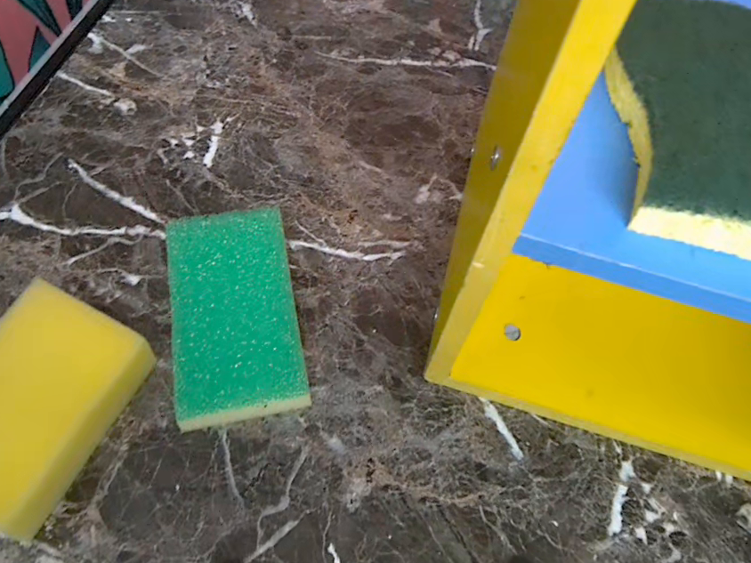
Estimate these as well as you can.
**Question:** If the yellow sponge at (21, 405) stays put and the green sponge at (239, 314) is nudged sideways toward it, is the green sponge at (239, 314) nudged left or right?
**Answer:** Left

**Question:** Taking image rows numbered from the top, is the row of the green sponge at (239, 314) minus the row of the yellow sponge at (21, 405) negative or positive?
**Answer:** Negative

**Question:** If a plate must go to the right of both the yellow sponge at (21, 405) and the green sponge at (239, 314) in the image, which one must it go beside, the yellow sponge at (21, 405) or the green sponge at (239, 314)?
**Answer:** The green sponge

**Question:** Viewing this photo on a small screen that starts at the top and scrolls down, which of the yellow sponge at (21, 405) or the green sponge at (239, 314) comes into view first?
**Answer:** The green sponge

